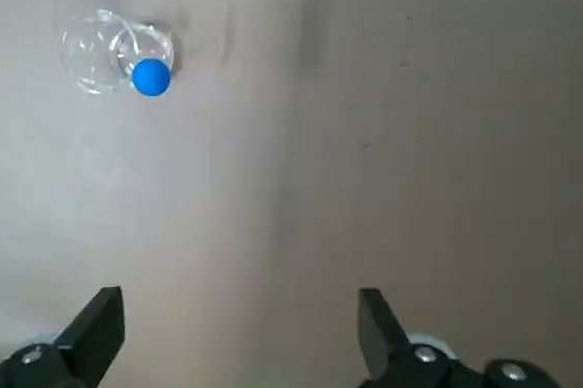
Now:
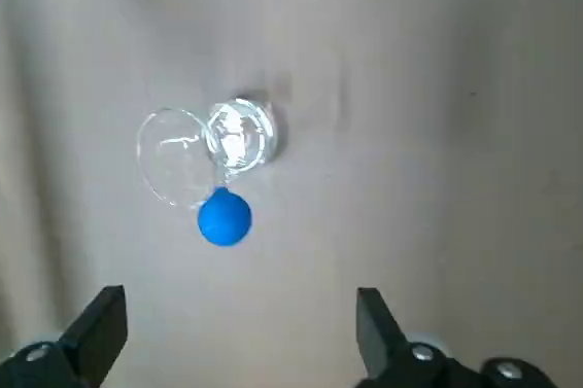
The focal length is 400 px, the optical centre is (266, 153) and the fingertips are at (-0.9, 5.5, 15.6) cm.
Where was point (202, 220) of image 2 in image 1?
[136, 77]
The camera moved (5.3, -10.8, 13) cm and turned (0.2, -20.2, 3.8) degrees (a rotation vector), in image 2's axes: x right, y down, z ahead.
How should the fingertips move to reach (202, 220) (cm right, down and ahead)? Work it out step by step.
Same point in image 1: (136, 77)
Lens distortion: small
With the camera's turn undone = (136, 77) rotated by (-0.2, 20.2, -3.8) degrees = (277, 86)
Disparity in y = 86 - 220 = -134 px
Pixels from centre = 86 - 153 = -67 px
Depth = (focal length · move down - pixels from centre · move ahead) / disparity = (400 · (-10.8) - (-67) · 13) / (-134) = (-4320 - (-871)) / (-134) = -3449 / (-134) = 25.7 cm
Right of the camera = (x - centre x) · depth / focal length = (202 - 266) · 25.7 / 400 = -4.1 cm
Down from the camera = (y - centre y) · depth / focal length = (220 - 153) · 25.7 / 400 = 4.3 cm
From the fingertips = (right, down, depth) - fingertips = (-4.1, 4.3, 25.7) - (-0.9, 5.5, 15.6) = (-3.2, -1.2, 10.1) cm
Between the fingers? no
